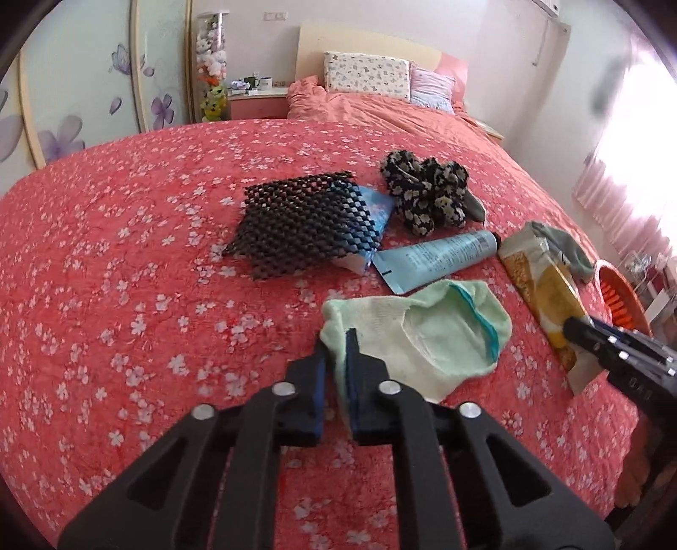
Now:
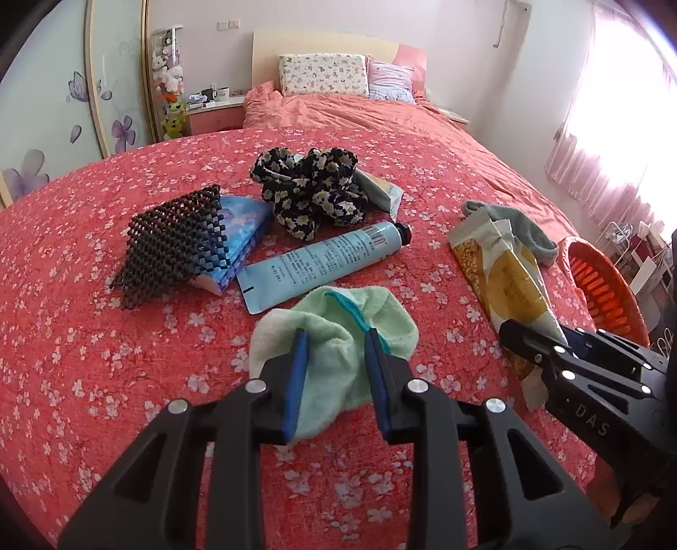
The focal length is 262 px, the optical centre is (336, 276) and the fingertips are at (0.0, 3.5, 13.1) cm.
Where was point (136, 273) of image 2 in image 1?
[267, 244]
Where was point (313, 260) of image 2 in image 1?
[441, 254]
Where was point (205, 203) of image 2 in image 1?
[342, 187]
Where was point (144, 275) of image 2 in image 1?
[280, 246]
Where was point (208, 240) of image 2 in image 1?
[357, 222]
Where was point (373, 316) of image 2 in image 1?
[479, 306]
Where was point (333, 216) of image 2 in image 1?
[450, 219]
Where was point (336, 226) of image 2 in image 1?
[445, 228]
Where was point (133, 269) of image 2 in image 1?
[262, 239]
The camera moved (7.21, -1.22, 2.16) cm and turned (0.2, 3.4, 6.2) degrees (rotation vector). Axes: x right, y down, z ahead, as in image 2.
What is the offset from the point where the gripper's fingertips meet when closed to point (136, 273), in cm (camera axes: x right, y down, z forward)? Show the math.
Match in image 1: (267, 244)
Lens distortion: too large to triangulate
Depth ~ 12.7 cm
Right of the camera ~ -12.4 cm
Down from the camera ~ -0.2 cm
From the fingertips = (right, down, depth) - fingertips = (-12.4, -0.2, 12.7) - (0.0, 3.5, 13.1) = (-12.4, -3.7, -0.4) cm
Between the fingers? no
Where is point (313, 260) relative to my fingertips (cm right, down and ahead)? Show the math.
Match in image 1: (441, 254)
Lens distortion: small
Corrected for the turn = (441, 254) rotated by (-0.2, -3.4, -6.2) degrees = (421, 245)
Disparity in x = 421 - 313 = 108 px
Pixels from centre = 421 - 336 = 85 px
Depth = (focal length * move right - pixels from centre * move ahead) / disparity = (262 * 7.21 - 85 * 2.16) / 108 = (1889.02 - 183.6) / 108 = 1705.42 / 108 = 15.8 cm
Right of the camera = (x - centre x) * depth / focal length = (313 - 336) * 15.8 / 262 = -1.4 cm
Down from the camera = (y - centre y) * depth / focal length = (260 - 276) * 15.8 / 262 = -1.0 cm
From the fingertips = (right, down, depth) - fingertips = (-1.4, -1.0, 15.8) - (0.0, 3.5, 13.1) = (-1.4, -4.5, 2.7) cm
Between the fingers? no
